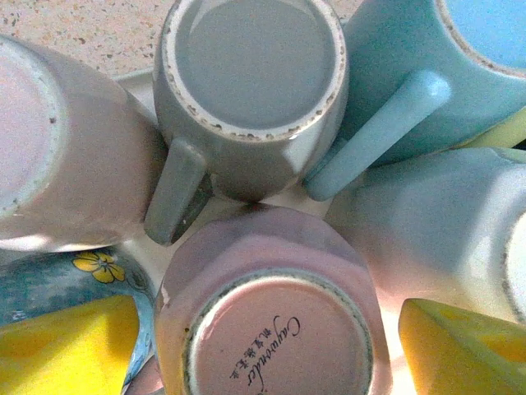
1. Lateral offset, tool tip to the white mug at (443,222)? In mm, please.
54 mm right
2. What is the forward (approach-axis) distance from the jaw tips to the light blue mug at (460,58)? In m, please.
around 0.036 m
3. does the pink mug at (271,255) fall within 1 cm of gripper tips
nope
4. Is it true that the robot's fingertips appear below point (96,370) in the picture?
nope
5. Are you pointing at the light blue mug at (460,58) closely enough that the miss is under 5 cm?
nope
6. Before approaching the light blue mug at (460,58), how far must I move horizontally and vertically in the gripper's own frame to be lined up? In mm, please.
56 mm right, then 67 mm up
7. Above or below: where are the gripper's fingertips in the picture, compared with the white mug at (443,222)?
below
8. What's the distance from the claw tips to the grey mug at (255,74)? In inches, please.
around 2.7 in
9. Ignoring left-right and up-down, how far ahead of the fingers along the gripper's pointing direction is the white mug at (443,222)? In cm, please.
around 1.7 cm
